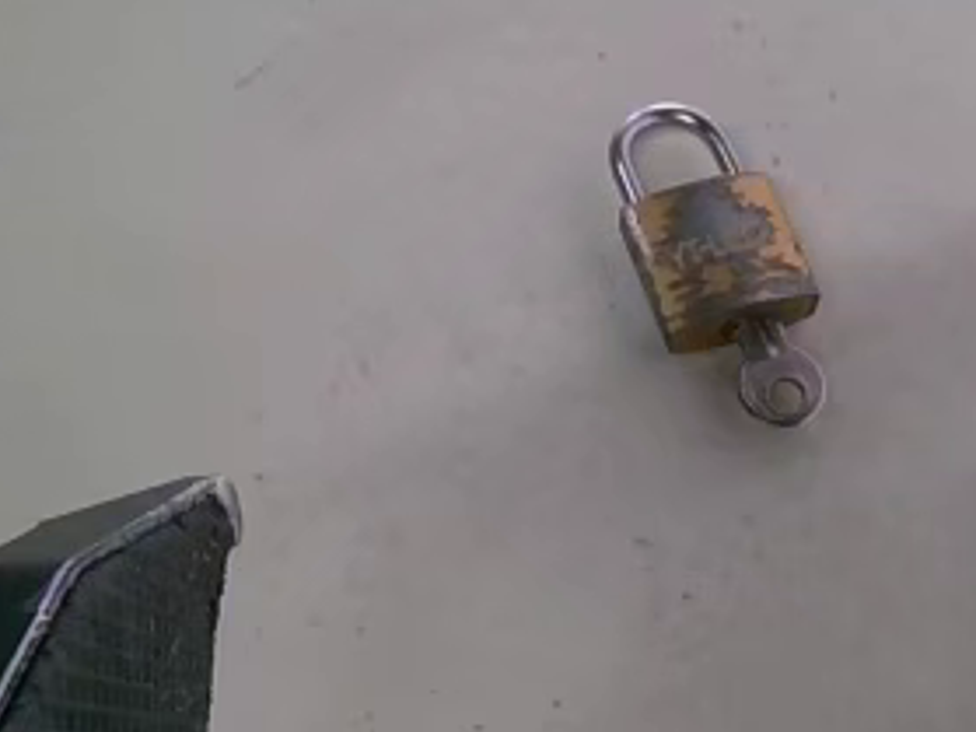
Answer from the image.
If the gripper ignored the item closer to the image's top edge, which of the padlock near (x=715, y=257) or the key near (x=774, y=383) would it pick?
the key

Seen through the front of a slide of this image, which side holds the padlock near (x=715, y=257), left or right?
right

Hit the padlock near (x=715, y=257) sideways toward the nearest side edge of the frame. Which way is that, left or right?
right

